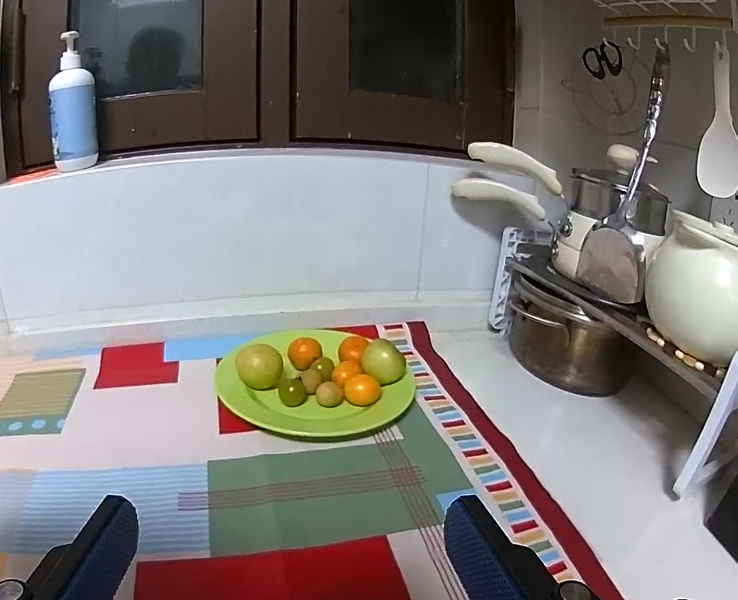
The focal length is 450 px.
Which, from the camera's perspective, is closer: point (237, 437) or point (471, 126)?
point (237, 437)

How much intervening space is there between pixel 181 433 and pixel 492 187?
1.564ft

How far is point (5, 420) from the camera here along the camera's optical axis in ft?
1.18

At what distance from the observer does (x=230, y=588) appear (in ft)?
0.79

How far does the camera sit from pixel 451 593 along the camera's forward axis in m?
0.26

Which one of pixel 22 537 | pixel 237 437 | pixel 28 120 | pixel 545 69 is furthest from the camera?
pixel 545 69

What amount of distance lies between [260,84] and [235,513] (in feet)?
1.72

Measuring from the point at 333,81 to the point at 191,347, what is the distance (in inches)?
16.17

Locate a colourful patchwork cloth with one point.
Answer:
(284,527)

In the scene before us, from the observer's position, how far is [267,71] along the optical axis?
1.776 feet

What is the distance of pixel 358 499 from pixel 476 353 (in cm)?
33.4

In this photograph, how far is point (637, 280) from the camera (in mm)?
441

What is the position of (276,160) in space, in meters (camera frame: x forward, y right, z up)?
(0.527, -0.107, 0.175)

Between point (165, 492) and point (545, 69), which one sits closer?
point (165, 492)

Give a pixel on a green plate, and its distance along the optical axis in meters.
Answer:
[255, 415], 0.403 meters

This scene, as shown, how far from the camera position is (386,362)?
472 millimetres

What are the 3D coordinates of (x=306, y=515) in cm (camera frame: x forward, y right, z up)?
(31.5, -4.5, -16.6)

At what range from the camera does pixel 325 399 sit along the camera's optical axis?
1.465 feet

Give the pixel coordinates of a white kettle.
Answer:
(709, 298)

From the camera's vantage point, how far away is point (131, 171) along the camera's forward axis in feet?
1.54
